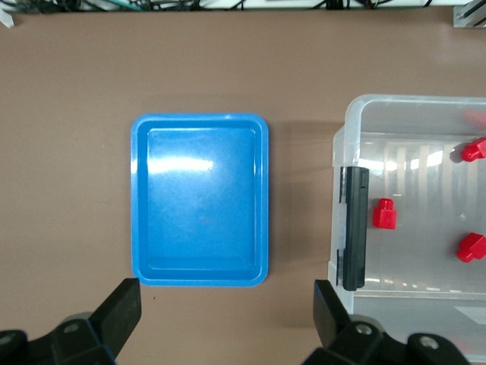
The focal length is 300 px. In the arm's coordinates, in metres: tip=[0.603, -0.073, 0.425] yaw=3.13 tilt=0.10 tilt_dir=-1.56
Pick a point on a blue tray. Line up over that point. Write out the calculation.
Blue tray: at (200, 165)
Going straight down, the gripper lands at: (241, 220)
Offset right in the picture ≈ -0.081 m
Offset up in the picture ≈ 0.111 m
Picture right, in the arm's axes = (cos(yaw), sin(yaw)) = (cos(3.13), sin(3.13)) = (-1.000, 0.012)
Picture up, in the arm's axes = (-sin(yaw), cos(yaw)) = (-0.012, -1.000)
Move = offset right × picture right + offset up × picture up = -0.081 × (-1.000, 0.012) + 0.111 × (-0.012, -1.000) = (0.080, -0.112) m
Target = tip + move = (0.603, -0.073) + (0.080, -0.112) = (0.683, -0.185) m
Distance to move = √(0.080² + (-0.112)²) = 0.138 m
Lined up before moving (within 0.02 m)? 0.138 ≥ 0.02, so no
